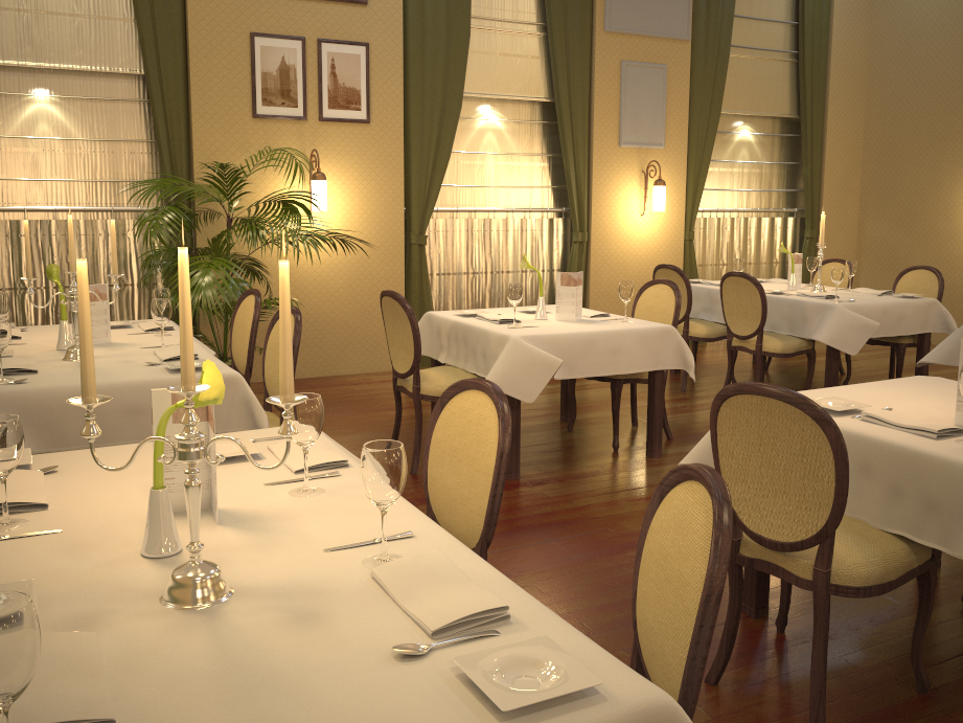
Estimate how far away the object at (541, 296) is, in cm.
524.2
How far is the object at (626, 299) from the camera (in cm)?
517.0
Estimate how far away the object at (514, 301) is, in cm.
498.3
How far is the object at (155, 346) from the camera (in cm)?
419.2
